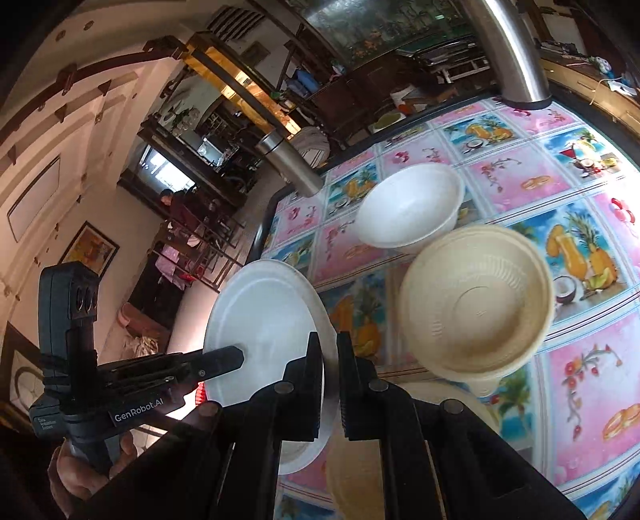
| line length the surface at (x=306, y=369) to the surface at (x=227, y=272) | 294.0 centimetres. |
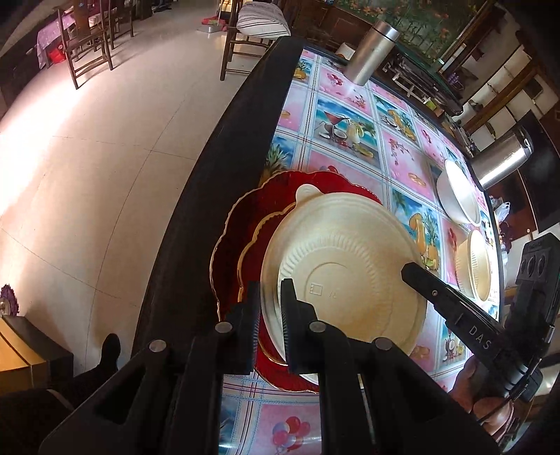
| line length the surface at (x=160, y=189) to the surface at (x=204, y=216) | 95.5 centimetres. |
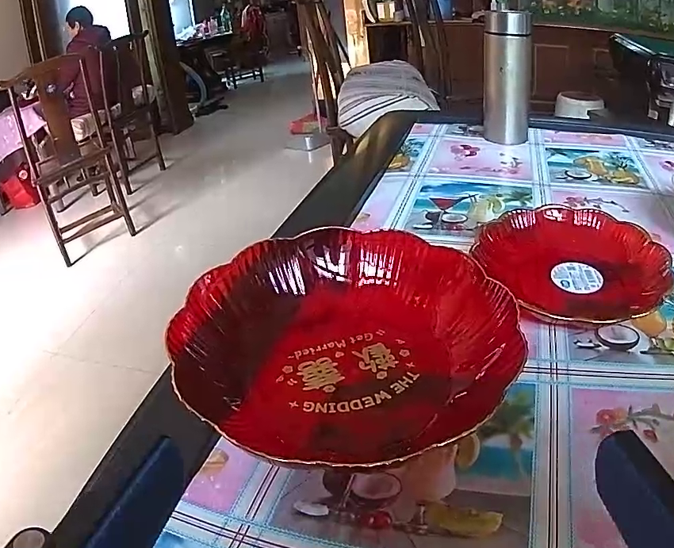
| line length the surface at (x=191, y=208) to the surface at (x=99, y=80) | 104.3 centimetres. |
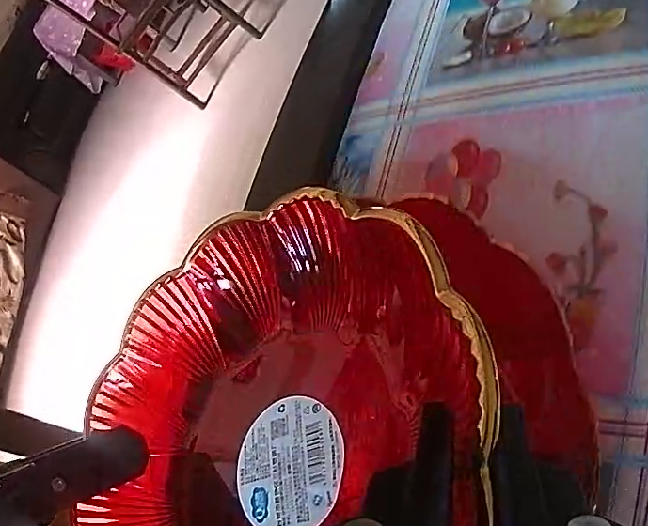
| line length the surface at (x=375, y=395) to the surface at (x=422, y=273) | 4.0 centimetres. |
